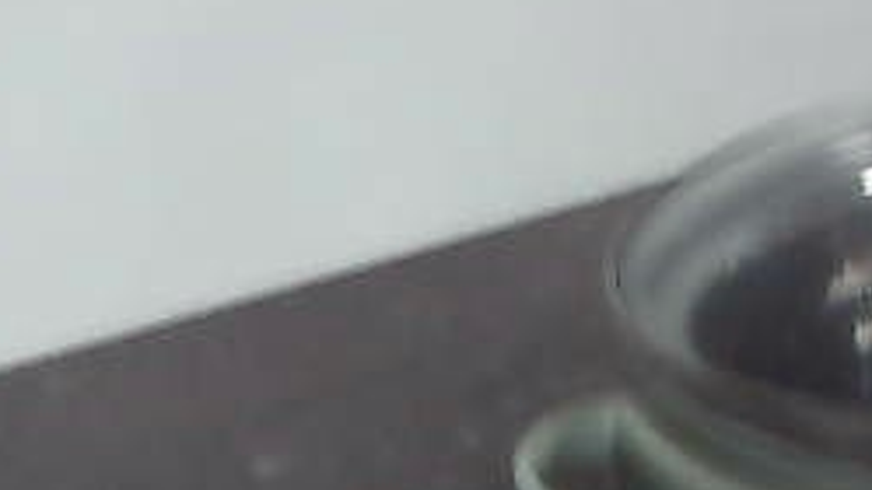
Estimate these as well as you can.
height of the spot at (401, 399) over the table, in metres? 0.000
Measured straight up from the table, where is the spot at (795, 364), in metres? 0.096
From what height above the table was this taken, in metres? 0.289
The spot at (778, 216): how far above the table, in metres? 0.132
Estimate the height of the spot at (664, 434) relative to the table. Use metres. 0.127
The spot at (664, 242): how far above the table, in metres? 0.142
